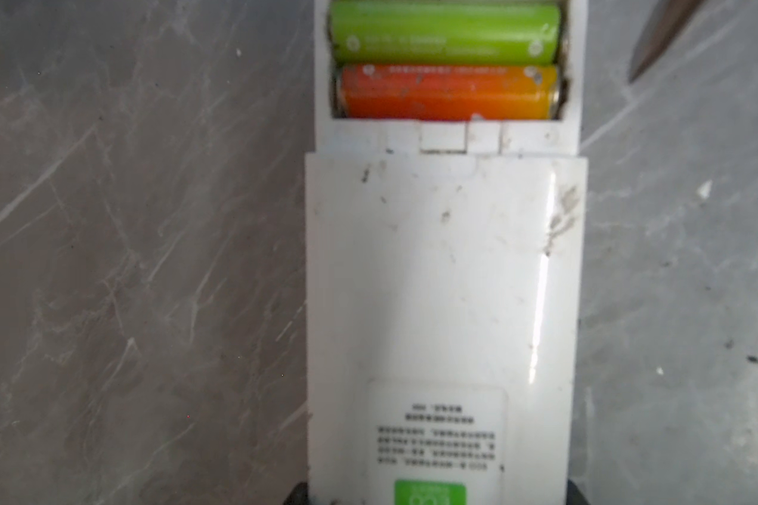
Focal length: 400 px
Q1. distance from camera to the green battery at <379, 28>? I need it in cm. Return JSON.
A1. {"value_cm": 7.8}

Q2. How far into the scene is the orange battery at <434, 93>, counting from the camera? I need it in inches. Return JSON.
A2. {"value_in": 3.1}

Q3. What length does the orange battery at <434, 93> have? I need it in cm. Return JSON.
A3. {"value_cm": 4.4}

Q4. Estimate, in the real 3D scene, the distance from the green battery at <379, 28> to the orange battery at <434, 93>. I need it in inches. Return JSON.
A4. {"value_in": 0.6}

